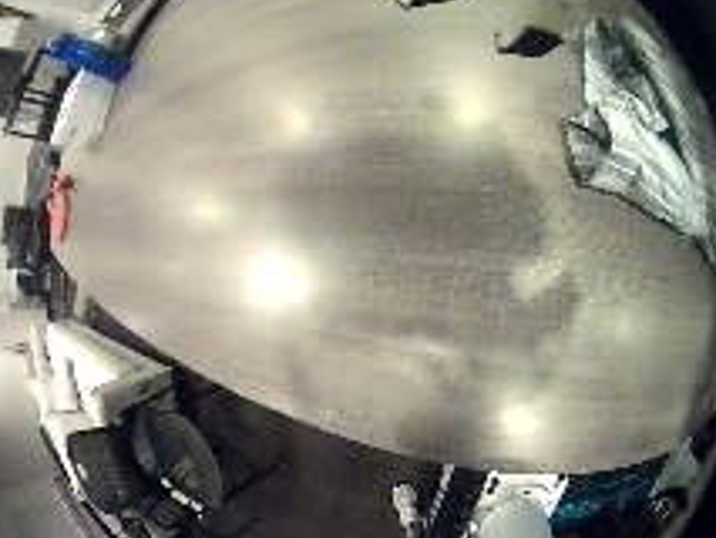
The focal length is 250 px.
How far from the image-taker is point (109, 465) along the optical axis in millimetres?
487

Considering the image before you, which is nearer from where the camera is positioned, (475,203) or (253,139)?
(475,203)

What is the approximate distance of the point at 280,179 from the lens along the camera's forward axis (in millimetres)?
234

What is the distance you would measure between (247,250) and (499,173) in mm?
240

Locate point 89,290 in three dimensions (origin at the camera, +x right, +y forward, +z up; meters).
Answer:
(-0.566, 0.342, -0.033)

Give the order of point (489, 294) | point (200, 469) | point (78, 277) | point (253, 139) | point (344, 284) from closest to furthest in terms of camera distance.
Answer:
point (489, 294) < point (344, 284) < point (253, 139) < point (78, 277) < point (200, 469)

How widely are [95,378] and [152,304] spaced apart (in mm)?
1403

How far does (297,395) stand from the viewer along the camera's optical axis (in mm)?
222

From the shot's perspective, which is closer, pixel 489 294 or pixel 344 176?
pixel 489 294

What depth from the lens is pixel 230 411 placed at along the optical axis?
1.151m

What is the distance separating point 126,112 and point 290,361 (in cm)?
59.6

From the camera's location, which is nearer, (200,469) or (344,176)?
(344,176)

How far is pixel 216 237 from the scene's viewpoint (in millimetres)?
251

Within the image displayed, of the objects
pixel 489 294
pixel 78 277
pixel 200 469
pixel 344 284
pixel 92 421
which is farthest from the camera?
pixel 92 421

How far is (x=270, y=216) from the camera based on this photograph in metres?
0.235

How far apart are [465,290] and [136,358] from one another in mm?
1743

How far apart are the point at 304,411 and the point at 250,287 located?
0.138 meters

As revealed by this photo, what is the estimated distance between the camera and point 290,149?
0.232m

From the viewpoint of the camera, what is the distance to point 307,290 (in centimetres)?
22.4

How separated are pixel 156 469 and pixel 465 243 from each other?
4.970 ft

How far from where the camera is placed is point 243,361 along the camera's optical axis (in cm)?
23.8

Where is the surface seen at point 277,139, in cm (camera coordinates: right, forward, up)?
(-7.7, 23.6, 13.6)

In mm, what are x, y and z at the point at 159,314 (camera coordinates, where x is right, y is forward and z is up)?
(-270, 273, -59)
